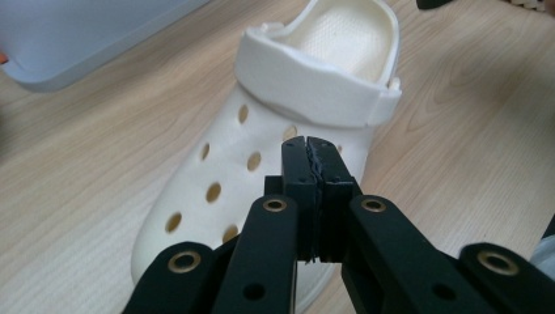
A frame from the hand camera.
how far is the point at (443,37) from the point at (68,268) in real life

37.3cm

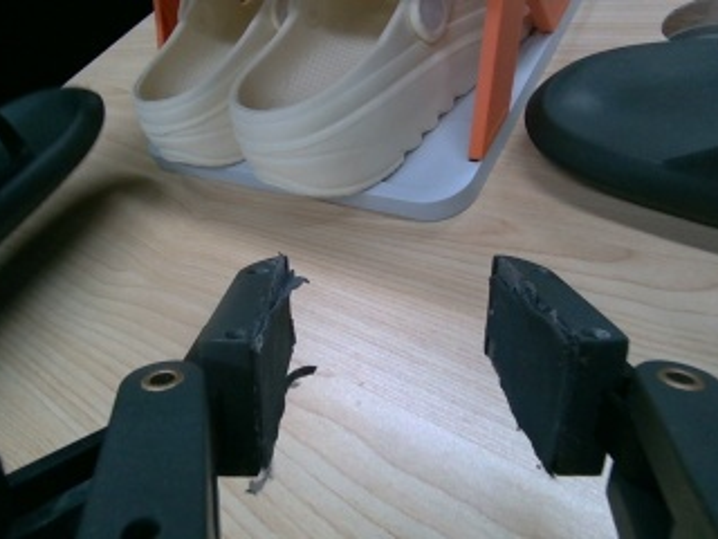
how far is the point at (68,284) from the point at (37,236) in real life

7.3cm

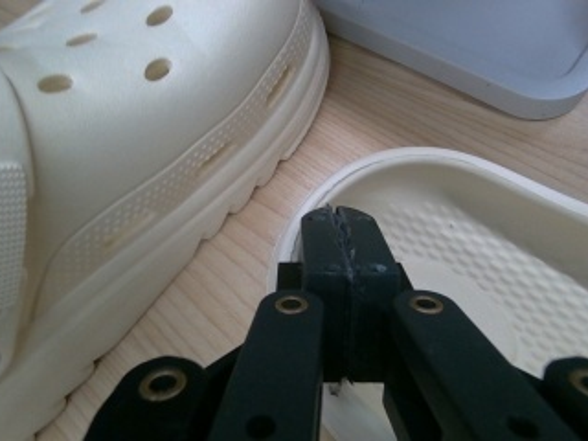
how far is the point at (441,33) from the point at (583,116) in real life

6.6cm

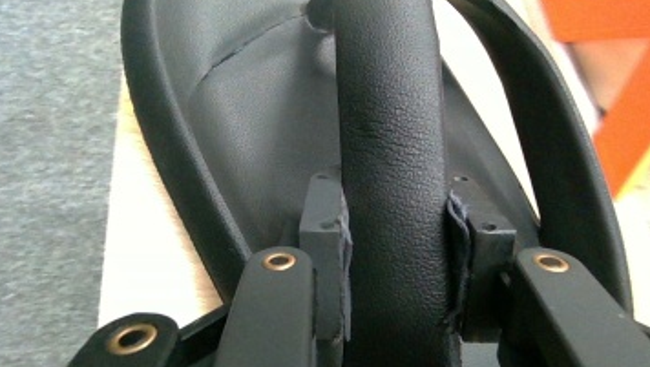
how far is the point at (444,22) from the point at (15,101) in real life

89.0cm

